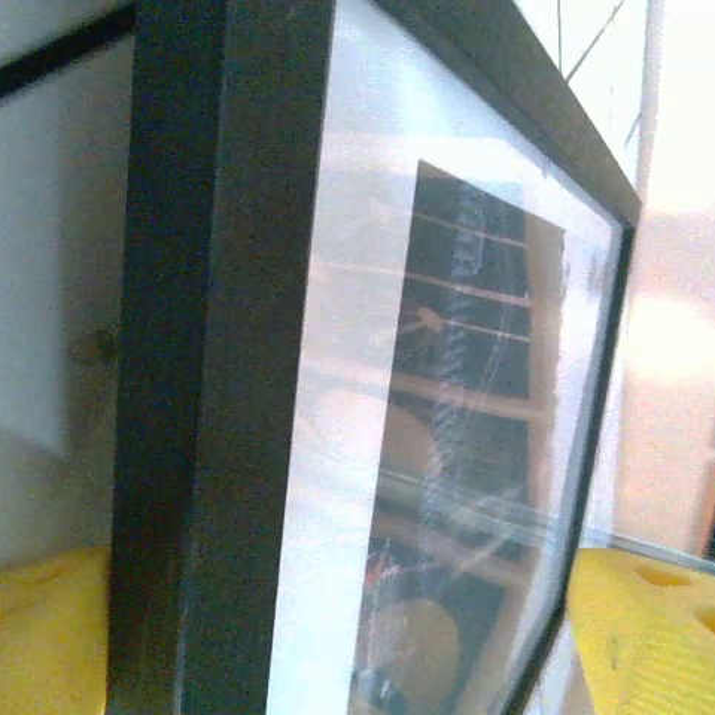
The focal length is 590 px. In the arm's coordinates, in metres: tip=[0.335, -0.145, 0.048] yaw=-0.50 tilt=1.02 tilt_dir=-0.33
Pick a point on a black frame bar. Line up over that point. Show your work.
Black frame bar: pixel (230, 78)
Spot straight below the gripper: (183, 507)
Gap right in the image ~ -0.012 m, ignoring height (the point only appears right of the landing spot because of the viewpoint)
Gap up in the image ~ 0.072 m
Image right, in the arm's axes = (cos(yaw), sin(yaw)) = (cos(-0.50), sin(-0.50)) = (0.878, -0.479)
Image up, in the arm's axes = (-sin(yaw), cos(yaw)) = (0.479, 0.878)
Move = gap right * image right + gap up * image up = -0.012 * (0.878, -0.479) + 0.072 * (0.479, 0.878) = (0.024, 0.069) m
Goal = tip + move = (0.335, -0.145) + (0.024, 0.069) = (0.359, -0.076) m
Length of the move = sqrt(0.024**2 + 0.069**2) = 0.073 m
Lined up already (within 0.02 m)? 0.073 >= 0.02, so no
